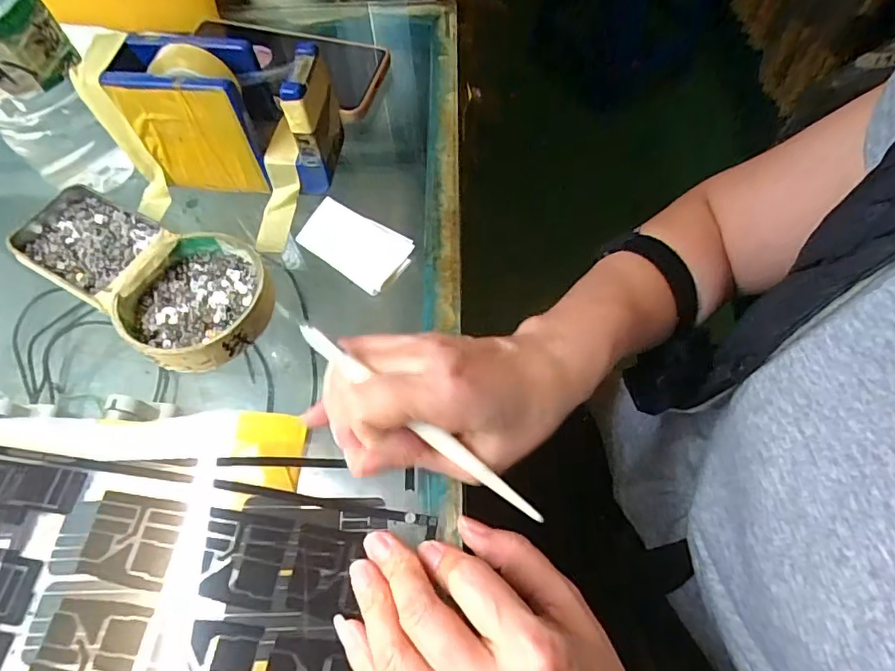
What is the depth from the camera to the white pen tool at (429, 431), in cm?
23.7
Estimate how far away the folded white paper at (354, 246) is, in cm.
32.6
